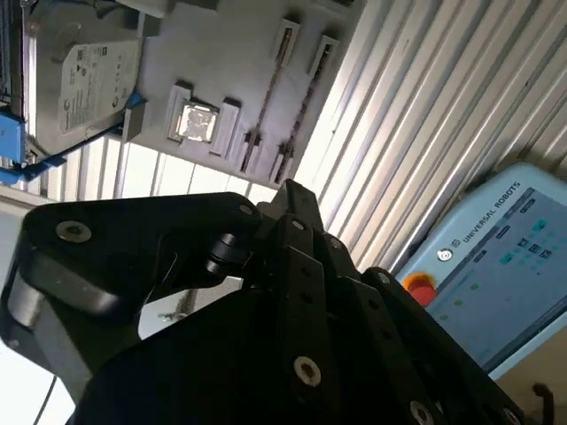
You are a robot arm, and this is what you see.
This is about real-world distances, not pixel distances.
Distance (the point at (244, 274), the point at (182, 84)) - 11in
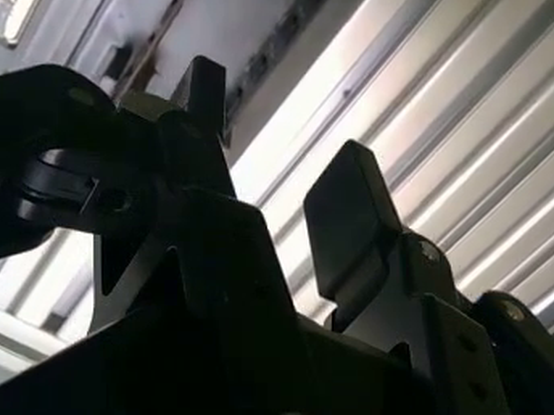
Distance (the point at (0, 198), the point at (276, 84)) - 6in
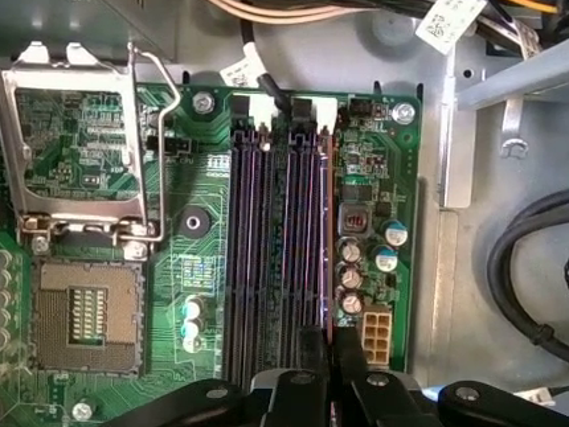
Distance (the point at (40, 32), the point at (289, 254)) - 4in
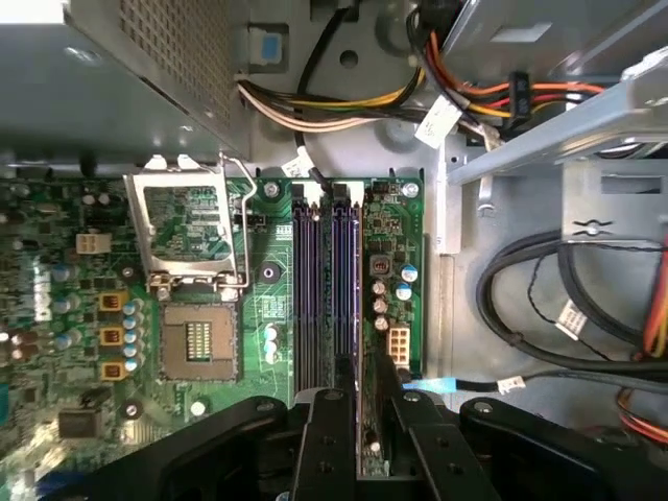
Distance (the point at (144, 459), the point at (426, 209)) - 7in
